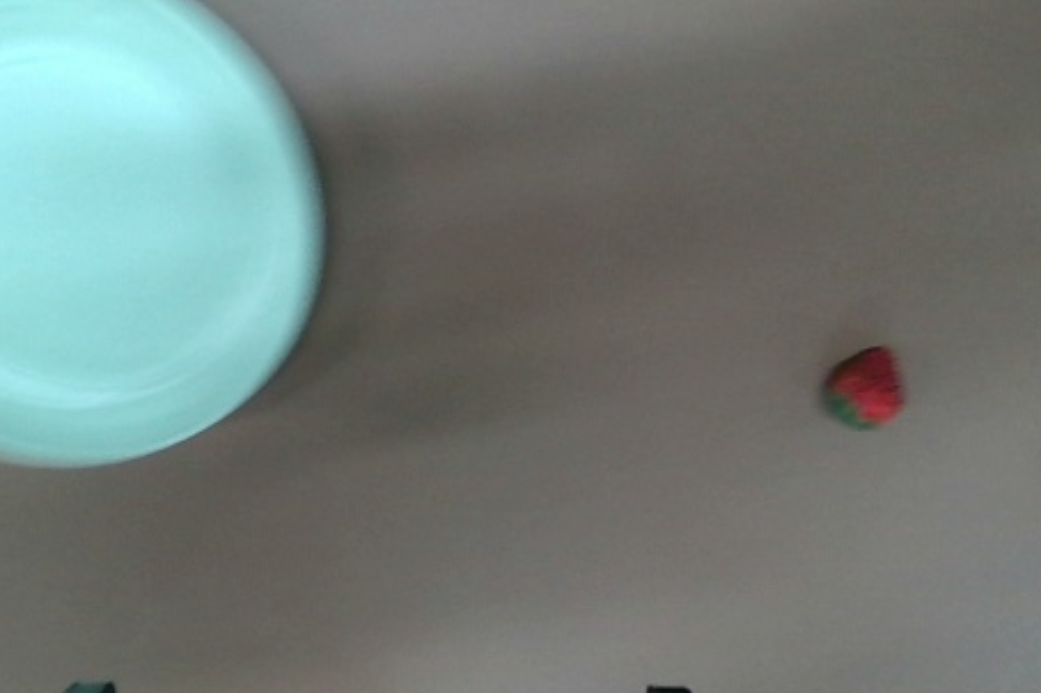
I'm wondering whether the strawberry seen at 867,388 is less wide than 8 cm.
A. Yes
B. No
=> A
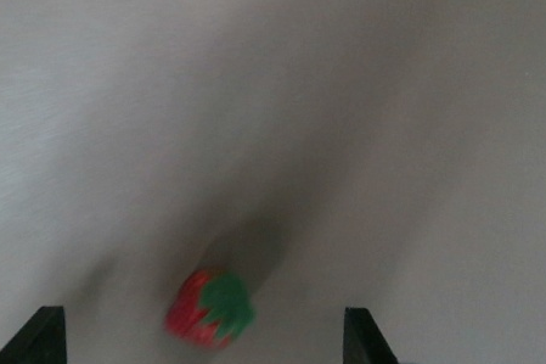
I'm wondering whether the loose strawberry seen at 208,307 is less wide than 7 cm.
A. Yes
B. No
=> A
